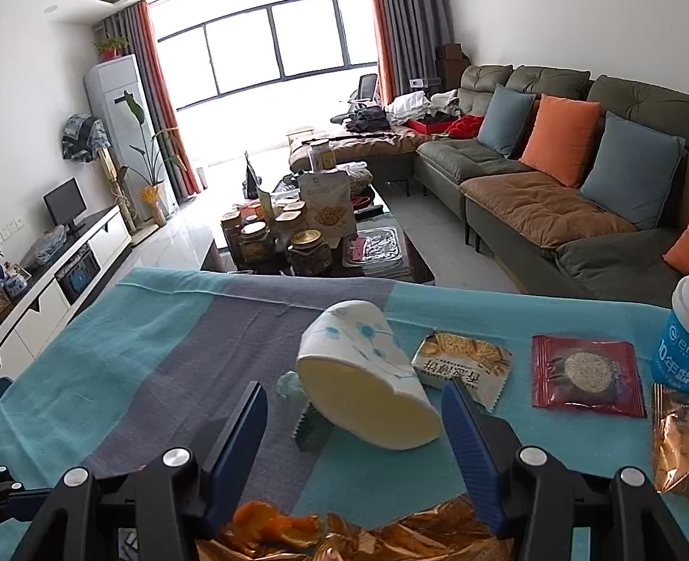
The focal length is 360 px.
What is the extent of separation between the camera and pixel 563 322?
0.235 metres

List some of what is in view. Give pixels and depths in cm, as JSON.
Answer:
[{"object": "sofa", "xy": [555, 173], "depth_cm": 136.8}, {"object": "tipped paper cup", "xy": [367, 385], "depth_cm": 15.8}, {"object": "red snack packet", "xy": [585, 373], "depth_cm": 19.1}, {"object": "biscuit packet", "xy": [461, 362], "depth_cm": 21.4}]

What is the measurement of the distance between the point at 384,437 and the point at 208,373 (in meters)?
0.155

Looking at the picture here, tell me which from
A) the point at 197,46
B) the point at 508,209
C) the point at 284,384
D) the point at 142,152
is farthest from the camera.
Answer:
the point at 197,46

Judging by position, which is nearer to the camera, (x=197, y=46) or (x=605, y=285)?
(x=605, y=285)

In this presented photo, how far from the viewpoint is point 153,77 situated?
2.772 meters

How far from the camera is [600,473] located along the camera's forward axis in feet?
0.459

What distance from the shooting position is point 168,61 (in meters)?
3.810

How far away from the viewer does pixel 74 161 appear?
2.292 metres

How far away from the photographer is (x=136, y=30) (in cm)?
246.6

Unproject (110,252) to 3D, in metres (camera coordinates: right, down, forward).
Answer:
(-1.747, -0.228, 2.285)

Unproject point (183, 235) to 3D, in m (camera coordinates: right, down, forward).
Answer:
(-1.287, -0.367, 2.673)

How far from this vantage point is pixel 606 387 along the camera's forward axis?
179mm

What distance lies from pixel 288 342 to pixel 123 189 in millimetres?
3267

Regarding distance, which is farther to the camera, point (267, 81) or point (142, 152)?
point (267, 81)

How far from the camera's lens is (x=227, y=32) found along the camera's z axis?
12.480ft

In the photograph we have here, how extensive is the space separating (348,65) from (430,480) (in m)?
5.085

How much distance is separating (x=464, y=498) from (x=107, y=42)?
3.912 m
